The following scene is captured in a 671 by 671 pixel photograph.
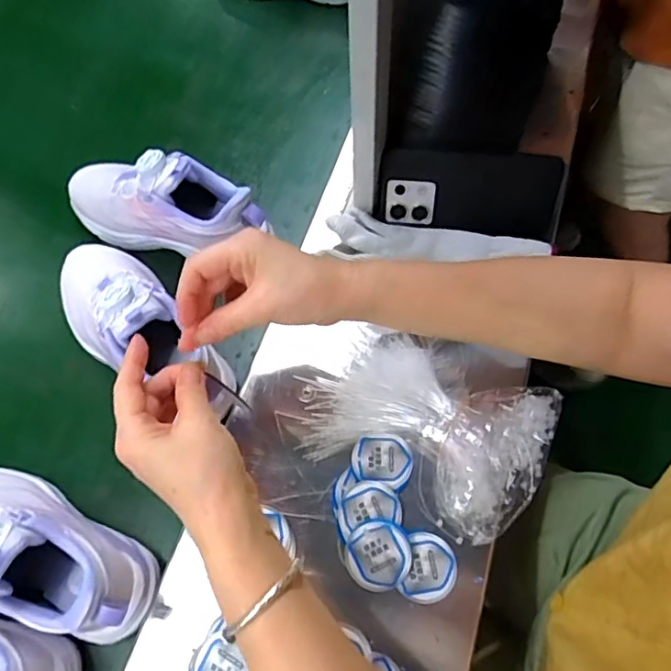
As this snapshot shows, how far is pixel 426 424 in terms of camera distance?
45.4 cm

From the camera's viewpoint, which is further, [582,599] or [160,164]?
[160,164]

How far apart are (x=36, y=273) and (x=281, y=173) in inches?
11.00

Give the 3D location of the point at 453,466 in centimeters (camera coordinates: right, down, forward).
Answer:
(9.3, 10.2, 43.6)

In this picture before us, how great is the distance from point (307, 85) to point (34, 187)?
339 mm

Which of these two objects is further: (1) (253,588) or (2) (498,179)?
(2) (498,179)

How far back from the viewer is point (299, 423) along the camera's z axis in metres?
0.478

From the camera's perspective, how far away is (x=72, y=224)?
600 mm

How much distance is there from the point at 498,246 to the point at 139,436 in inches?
13.72

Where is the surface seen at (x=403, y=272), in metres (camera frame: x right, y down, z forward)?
(0.047, -0.044, 0.386)

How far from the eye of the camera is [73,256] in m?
0.543

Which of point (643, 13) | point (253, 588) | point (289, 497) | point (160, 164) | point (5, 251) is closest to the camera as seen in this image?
point (253, 588)

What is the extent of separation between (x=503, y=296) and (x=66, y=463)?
0.392 metres

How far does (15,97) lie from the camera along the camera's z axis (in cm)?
70.3

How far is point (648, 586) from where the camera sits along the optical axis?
326 mm

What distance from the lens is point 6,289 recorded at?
585 mm

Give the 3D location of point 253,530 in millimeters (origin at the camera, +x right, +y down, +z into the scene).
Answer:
(-49, 116, 334)

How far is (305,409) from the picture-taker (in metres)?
0.482

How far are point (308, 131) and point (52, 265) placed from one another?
1.030 ft

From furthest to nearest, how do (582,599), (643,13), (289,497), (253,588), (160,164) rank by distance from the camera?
1. (643,13)
2. (160,164)
3. (289,497)
4. (582,599)
5. (253,588)

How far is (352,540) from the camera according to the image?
1.390 feet

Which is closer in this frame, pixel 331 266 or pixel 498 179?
pixel 331 266

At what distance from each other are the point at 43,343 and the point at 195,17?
486 millimetres
